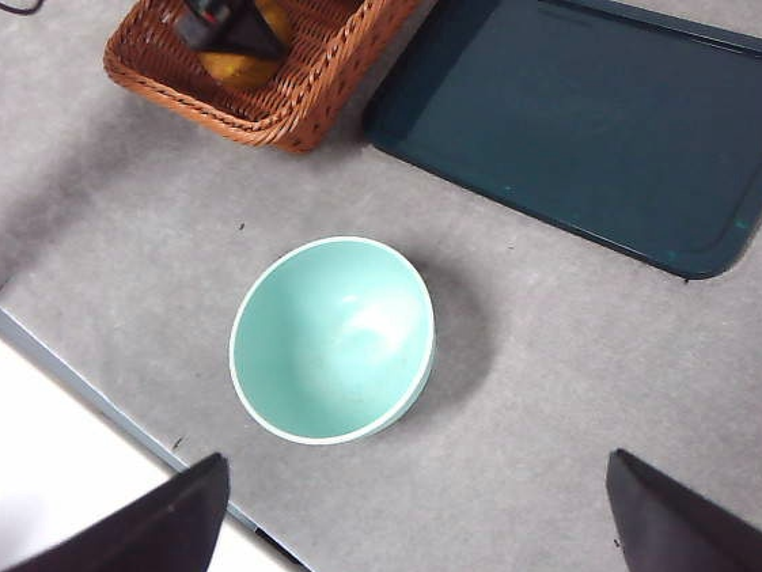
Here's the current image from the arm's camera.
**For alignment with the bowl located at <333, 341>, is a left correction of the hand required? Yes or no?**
Yes.

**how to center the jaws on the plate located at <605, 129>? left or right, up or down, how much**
4.7 inches right, then 1.8 inches up.

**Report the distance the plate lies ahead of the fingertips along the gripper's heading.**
12.1 inches.

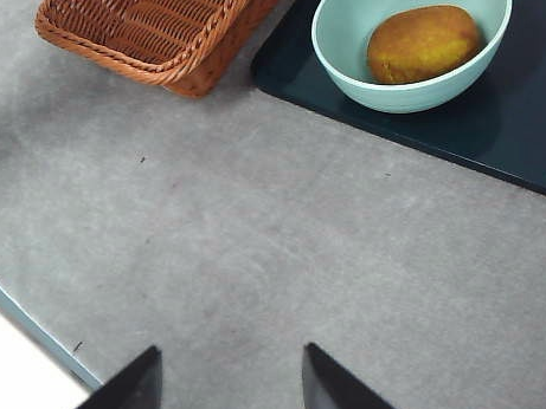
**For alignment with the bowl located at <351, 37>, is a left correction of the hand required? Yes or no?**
No.

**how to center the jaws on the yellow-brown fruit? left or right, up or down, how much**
4.9 inches right, then 2.4 inches up.

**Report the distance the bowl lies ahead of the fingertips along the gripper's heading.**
12.2 inches.

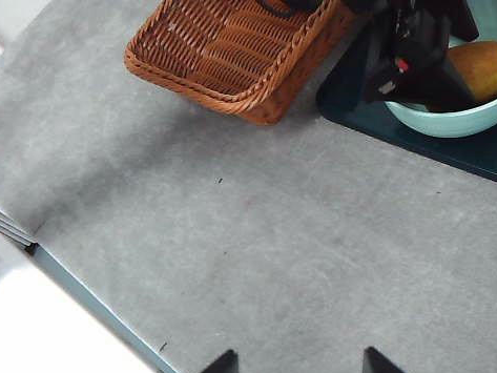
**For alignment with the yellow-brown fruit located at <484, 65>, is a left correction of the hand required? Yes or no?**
No.

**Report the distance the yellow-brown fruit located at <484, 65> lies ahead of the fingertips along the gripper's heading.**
10.0 inches.

